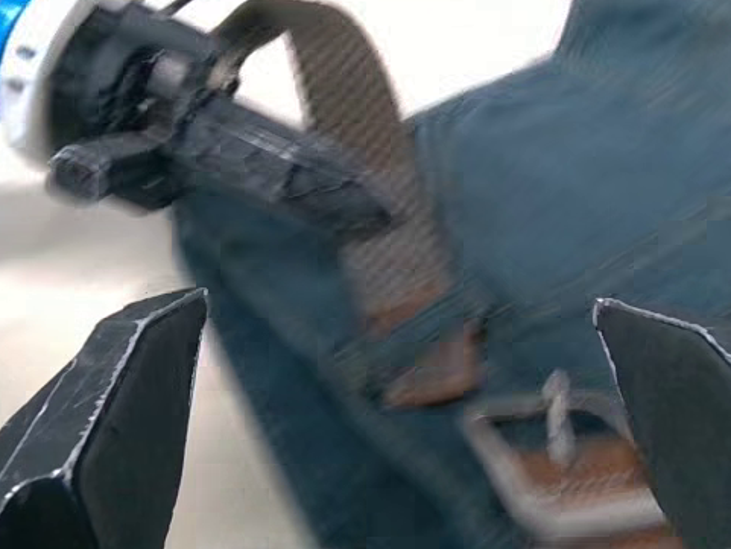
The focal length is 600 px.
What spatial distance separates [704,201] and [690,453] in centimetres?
18.8

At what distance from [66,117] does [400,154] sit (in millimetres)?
100

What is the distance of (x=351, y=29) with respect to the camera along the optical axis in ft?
0.61

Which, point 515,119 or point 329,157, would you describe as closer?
point 329,157

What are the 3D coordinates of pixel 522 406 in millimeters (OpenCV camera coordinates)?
(43, 36, 165)

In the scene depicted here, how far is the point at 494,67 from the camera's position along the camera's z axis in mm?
360

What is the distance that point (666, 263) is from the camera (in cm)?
21.0

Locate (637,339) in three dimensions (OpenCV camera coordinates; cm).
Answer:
(4.2, 1.0, 9.3)

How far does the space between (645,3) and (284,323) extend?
280 millimetres

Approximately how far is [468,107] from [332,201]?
0.16 meters

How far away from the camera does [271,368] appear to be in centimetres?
18.0

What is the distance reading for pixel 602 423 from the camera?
0.513 ft

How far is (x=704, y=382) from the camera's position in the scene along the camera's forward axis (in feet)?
0.25

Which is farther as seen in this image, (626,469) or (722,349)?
(626,469)

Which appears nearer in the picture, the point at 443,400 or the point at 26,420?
the point at 26,420

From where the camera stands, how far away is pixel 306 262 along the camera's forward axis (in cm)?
20.8

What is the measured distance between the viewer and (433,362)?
17.4 cm

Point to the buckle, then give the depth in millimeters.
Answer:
[549,464], 145 millimeters
